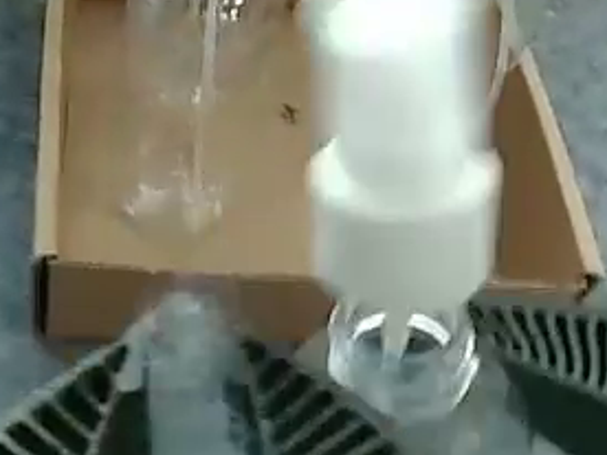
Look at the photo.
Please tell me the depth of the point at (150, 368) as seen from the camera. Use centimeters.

12.8

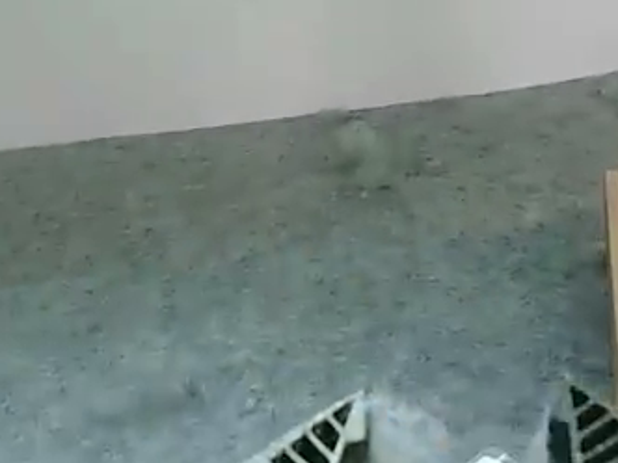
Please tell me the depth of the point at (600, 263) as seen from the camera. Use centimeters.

34.6

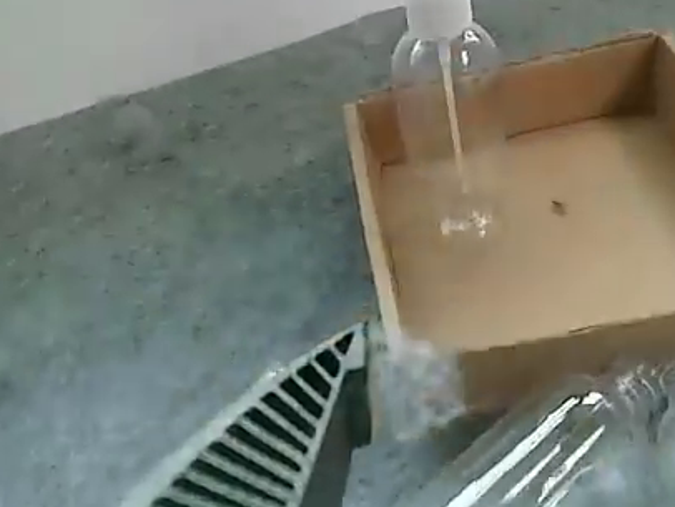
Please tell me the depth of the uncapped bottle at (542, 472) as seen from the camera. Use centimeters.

24.6

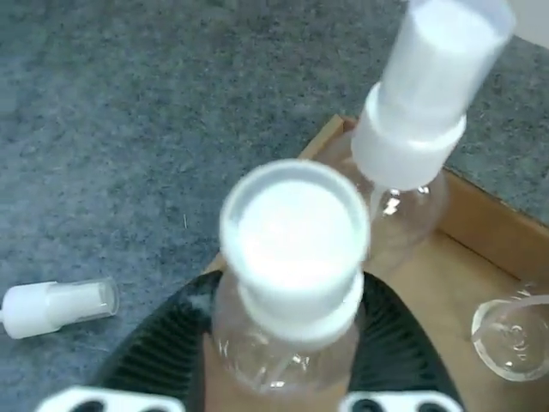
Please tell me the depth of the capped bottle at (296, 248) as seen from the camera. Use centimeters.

6.2

